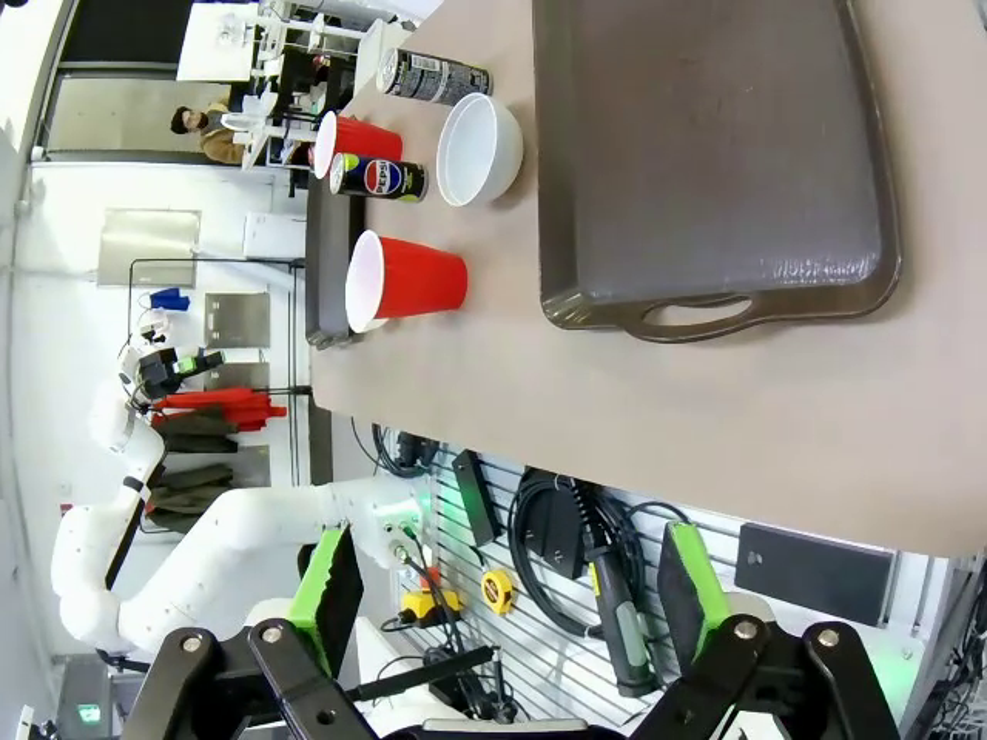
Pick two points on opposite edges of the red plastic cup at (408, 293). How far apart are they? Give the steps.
Physical span ≈ 12.8 cm
Opposite edges: (348, 277), (458, 307)
Span in the image = √((458 − 348)² + (307 − 277)²) = 114 px
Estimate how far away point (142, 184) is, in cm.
312.7
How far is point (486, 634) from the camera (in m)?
0.869
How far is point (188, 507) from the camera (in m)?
3.550
